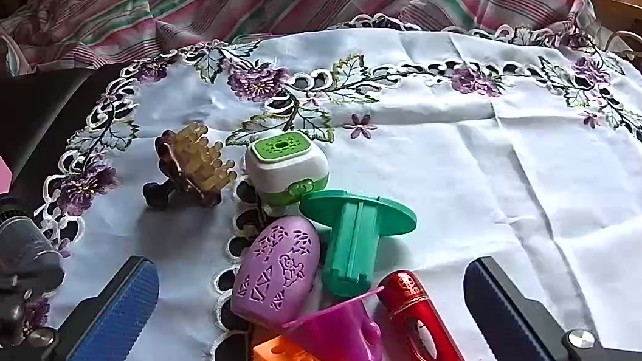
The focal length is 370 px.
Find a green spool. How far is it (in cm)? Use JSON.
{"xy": [355, 240], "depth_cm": 21.1}
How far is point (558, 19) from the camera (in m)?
0.446
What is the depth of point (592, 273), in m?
0.205
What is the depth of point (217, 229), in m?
0.255
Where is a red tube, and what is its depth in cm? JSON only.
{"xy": [419, 328], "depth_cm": 18.2}
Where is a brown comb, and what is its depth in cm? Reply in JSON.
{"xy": [191, 167], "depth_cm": 24.0}
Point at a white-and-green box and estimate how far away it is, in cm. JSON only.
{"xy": [286, 167], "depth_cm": 23.9}
